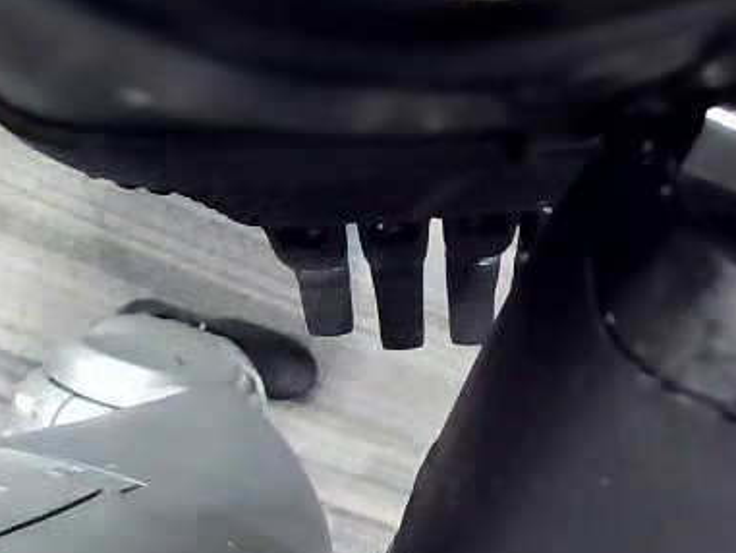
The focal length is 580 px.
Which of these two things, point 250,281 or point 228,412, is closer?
point 228,412

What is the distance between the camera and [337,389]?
620 mm

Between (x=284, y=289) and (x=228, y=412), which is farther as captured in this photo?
(x=284, y=289)

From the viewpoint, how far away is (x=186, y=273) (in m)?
0.609

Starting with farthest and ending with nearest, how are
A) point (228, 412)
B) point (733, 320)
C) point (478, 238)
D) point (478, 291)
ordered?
1. point (228, 412)
2. point (478, 291)
3. point (478, 238)
4. point (733, 320)

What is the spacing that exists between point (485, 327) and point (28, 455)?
11.4 cm

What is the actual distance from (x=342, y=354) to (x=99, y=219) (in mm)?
268

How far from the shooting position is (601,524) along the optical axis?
5.2 centimetres

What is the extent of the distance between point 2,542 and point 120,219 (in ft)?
1.796

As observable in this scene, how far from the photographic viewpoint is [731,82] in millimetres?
47

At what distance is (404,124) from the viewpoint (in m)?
0.064

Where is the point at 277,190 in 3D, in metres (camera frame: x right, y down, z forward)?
(-0.013, -0.012, 0.085)

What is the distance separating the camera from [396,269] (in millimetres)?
149

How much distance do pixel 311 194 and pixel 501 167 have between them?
28 mm

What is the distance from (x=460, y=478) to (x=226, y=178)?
49mm

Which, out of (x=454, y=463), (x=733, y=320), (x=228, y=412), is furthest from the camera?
(x=228, y=412)

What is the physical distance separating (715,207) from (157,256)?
0.611 metres

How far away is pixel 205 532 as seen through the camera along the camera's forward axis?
0.111 m

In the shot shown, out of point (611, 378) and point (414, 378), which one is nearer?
point (611, 378)

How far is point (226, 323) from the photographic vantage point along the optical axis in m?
0.600

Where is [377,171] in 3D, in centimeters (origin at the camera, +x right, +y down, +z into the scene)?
(0.1, -1.4, 8.0)

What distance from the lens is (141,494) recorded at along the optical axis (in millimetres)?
125

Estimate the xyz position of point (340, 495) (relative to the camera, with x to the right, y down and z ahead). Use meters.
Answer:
(-0.029, 0.237, 0.620)
